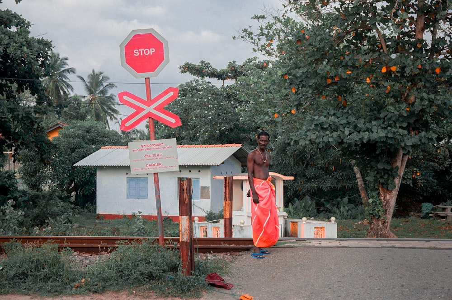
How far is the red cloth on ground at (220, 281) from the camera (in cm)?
625.0
